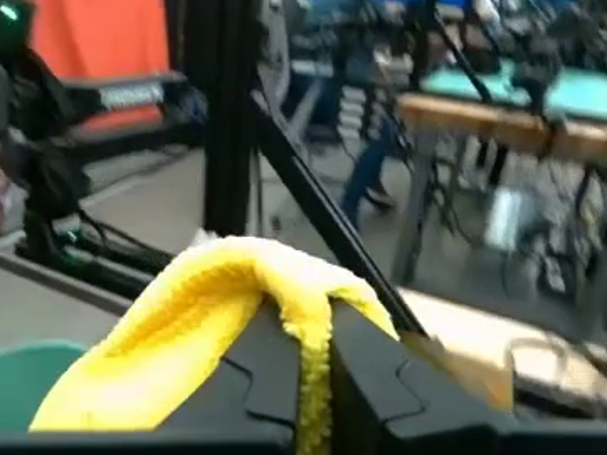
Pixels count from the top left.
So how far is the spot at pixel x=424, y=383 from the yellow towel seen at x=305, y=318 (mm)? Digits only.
24
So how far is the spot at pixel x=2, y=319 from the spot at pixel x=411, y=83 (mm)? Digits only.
1726
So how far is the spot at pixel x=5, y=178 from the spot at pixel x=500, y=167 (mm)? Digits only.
2931
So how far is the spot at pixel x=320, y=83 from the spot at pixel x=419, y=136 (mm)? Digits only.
541
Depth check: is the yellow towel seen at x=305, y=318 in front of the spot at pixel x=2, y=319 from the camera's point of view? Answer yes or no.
Yes.
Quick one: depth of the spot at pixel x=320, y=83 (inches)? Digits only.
93.4
